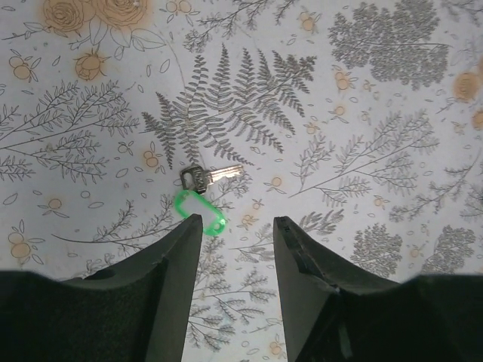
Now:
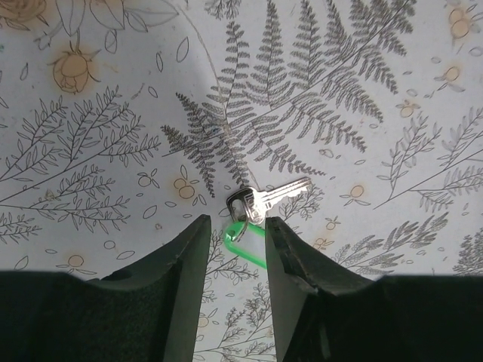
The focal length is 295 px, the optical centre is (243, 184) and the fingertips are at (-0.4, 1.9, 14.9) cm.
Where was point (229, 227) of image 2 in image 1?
[180, 194]
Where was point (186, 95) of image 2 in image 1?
[162, 94]
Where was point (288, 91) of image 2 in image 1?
[231, 103]
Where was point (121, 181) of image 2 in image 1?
[105, 146]
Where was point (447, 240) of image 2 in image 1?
[344, 232]
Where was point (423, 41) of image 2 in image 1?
[319, 87]
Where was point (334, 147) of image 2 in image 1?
[261, 146]
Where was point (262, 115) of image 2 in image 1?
[212, 116]
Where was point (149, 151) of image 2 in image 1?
[130, 127]
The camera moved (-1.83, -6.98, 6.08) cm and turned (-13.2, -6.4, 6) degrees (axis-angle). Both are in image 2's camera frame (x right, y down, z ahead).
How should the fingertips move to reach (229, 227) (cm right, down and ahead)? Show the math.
Same point in image 1: (180, 194)
Lens distortion: small
Without the rotation = (180, 194) rotated by (13.2, 6.4, -6) degrees = (211, 131)
Shift in y = 131 - 227 = -96 px
Pixels from centre = 131 - 184 = -53 px
Depth = (focal length * move down - pixels from centre * move ahead) / shift = (295 * (-6.98) - (-53) * 6.08) / (-96) = (-2059.1 - (-322.24)) / (-96) = -1736.86 / (-96) = 18.1 cm
Right of the camera = (x - centre x) * depth / focal length = (229 - 243) * 18.1 / 295 = -0.9 cm
Down from the camera = (y - centre y) * depth / focal length = (227 - 184) * 18.1 / 295 = 2.6 cm
Offset = (right, down, depth) - fingertips = (-0.9, 2.6, 18.1) - (-0.4, 1.9, 14.9) = (-0.5, 0.7, 3.2) cm
Would closing now pinch that exact spot? no
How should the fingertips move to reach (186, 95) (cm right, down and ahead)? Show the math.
Same point in image 1: (162, 94)
Lens distortion: small
Without the rotation = (162, 94) rotated by (13.2, 6.4, -6) degrees = (177, 25)
Shift in y = 25 - 95 = -70 px
Pixels from centre = 25 - 184 = -159 px
Depth = (focal length * move down - pixels from centre * move ahead) / shift = (295 * (-6.98) - (-159) * 6.08) / (-70) = (-2059.1 - (-966.72)) / (-70) = -1092.38 / (-70) = 15.6 cm
Right of the camera = (x - centre x) * depth / focal length = (186 - 243) * 15.6 / 295 = -3.0 cm
Down from the camera = (y - centre y) * depth / focal length = (95 - 184) * 15.6 / 295 = -4.7 cm
Offset = (right, down, depth) - fingertips = (-3.0, -4.7, 15.6) - (-0.4, 1.9, 14.9) = (-2.6, -6.6, 0.7) cm
Would closing now pinch that exact spot? no
